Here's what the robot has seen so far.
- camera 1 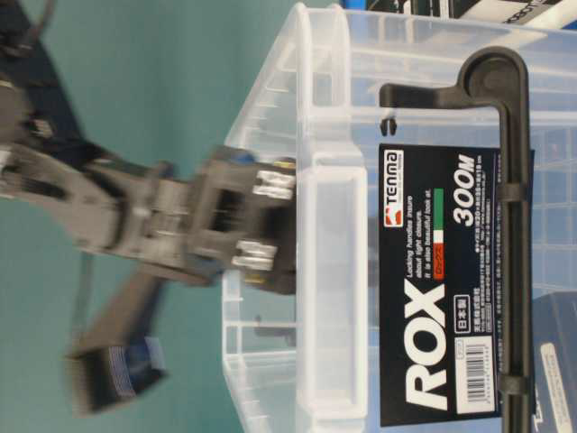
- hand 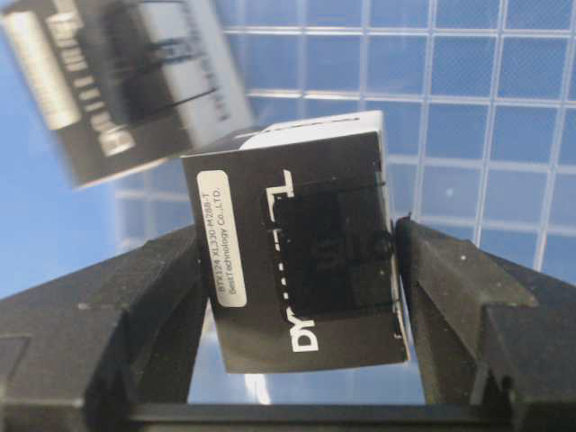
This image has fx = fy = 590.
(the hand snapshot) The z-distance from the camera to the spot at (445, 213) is 8.7 inches.
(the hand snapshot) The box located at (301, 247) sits 4.8 inches from the camera.
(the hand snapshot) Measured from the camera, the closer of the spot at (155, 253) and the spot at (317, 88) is the spot at (155, 253).
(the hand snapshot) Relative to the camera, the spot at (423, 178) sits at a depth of 8.6 inches.
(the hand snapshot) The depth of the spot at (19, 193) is 10.5 inches.
